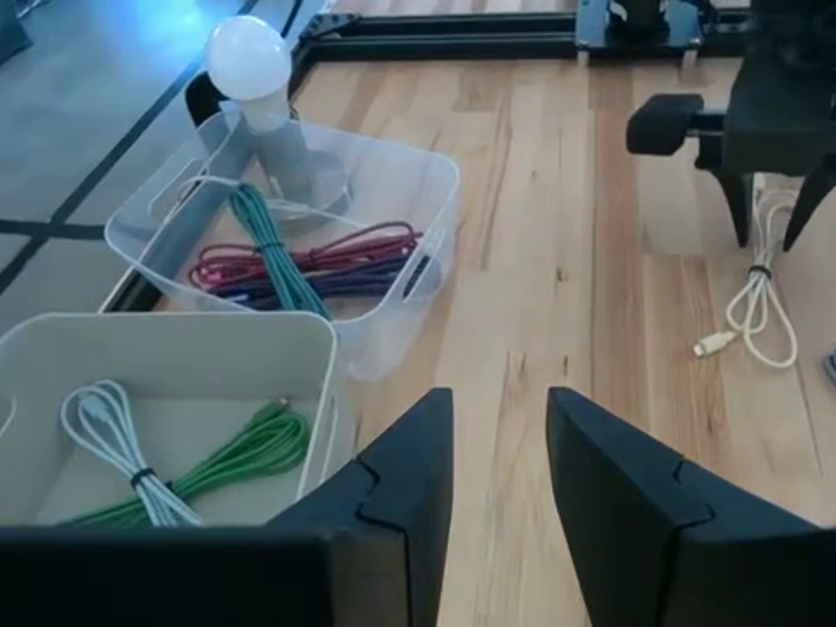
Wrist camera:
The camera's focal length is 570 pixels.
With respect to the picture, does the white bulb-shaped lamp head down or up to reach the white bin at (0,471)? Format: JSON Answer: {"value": "down"}
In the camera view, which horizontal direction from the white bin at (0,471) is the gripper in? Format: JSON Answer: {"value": "right"}
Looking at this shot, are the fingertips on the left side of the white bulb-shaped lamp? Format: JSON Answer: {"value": false}
